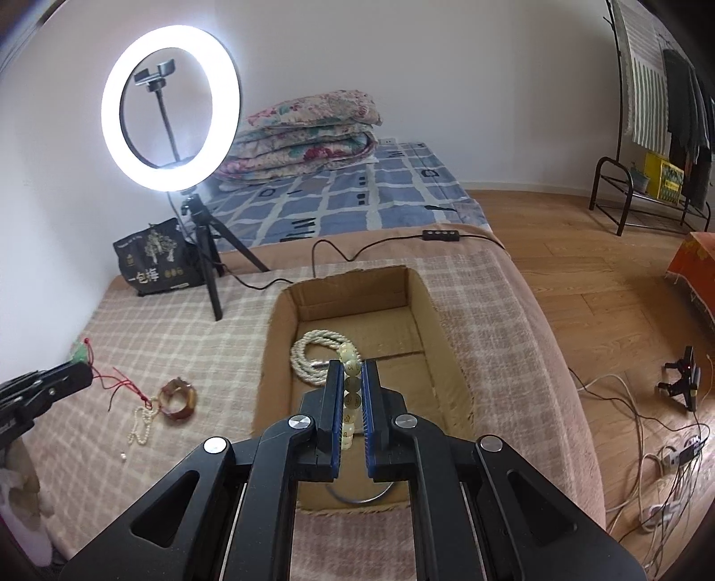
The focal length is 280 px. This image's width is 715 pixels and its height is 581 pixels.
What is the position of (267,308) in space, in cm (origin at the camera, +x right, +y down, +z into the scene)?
(-12.8, 1.7, 40.7)

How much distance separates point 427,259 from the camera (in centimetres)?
43.3

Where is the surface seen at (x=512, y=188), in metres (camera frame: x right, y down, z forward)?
(0.995, -0.674, 1.401)

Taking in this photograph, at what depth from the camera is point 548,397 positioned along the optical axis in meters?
0.21

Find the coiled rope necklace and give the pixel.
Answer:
(309, 358)

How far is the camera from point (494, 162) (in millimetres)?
1320

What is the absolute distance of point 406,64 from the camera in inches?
40.05

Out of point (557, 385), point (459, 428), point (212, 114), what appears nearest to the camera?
point (459, 428)

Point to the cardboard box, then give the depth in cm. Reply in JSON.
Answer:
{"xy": [353, 291], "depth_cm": 34.7}

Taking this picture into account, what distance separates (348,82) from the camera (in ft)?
3.67

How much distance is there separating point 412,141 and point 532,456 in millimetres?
1529

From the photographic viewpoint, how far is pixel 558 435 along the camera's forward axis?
0.595 feet

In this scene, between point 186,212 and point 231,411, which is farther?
point 186,212

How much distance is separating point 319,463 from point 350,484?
18.1cm

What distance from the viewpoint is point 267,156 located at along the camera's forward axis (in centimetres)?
97.3

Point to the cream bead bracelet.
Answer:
[351,393]

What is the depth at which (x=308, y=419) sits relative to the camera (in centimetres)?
7.7

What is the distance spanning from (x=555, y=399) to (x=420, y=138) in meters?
1.48

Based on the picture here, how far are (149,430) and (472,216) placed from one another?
0.71 meters

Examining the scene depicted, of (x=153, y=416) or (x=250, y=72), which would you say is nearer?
(x=153, y=416)
